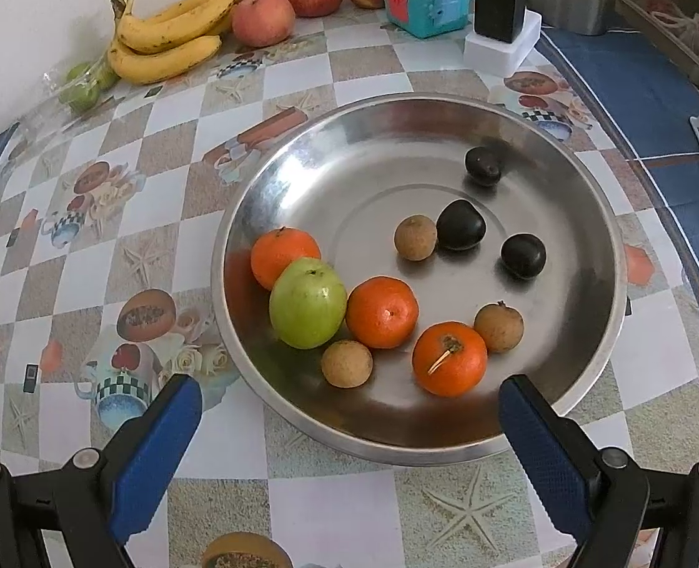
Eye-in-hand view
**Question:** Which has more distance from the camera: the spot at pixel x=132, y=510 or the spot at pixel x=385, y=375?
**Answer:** spot at pixel x=385, y=375

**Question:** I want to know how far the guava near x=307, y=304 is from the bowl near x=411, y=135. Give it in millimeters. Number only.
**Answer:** 158

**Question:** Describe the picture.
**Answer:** A round metal dish holding orange, green, brown and black fruits sits on a checked, patterned tablecloth between two gripper fingers, with bananas and other items behind it.

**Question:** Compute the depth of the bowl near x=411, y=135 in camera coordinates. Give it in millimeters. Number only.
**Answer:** 260

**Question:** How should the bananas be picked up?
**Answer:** Gently, to avoid bruising them.

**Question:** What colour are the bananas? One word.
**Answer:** Yellow

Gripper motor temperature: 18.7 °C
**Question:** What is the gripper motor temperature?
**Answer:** The gripper motor temperature is 18.7 °C.

